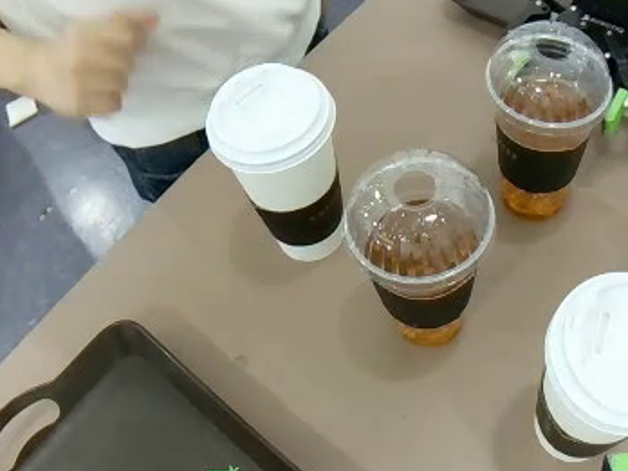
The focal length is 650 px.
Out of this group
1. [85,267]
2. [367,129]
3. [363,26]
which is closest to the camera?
[367,129]

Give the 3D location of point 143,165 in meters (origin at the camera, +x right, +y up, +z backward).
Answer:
(-0.209, 0.089, -0.787)

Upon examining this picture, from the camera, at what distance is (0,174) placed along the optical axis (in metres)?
1.996

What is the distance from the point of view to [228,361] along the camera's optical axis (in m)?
0.530

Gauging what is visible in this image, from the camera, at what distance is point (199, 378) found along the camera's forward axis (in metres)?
0.527

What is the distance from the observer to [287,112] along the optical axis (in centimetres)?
43.5

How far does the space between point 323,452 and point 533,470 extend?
0.522ft

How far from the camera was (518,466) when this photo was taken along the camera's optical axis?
0.445 meters

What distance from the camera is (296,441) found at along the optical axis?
0.486 m

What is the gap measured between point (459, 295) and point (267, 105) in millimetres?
181

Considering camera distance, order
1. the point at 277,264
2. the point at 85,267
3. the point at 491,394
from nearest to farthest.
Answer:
1. the point at 491,394
2. the point at 277,264
3. the point at 85,267

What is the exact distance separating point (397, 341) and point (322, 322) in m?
0.065

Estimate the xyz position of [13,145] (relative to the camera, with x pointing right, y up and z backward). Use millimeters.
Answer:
(-1014, 320, -2052)

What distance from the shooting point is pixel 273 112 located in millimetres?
436

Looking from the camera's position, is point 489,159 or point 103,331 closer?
point 103,331

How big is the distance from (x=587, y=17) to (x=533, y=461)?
0.375 metres

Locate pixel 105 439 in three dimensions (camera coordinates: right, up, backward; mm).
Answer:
(-174, -169, -510)

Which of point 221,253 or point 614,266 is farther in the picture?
point 221,253

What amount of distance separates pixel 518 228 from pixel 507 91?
0.148m

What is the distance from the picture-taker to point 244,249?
0.584 metres

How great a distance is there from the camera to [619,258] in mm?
512

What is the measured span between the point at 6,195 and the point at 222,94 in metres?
1.747

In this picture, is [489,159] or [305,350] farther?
[489,159]
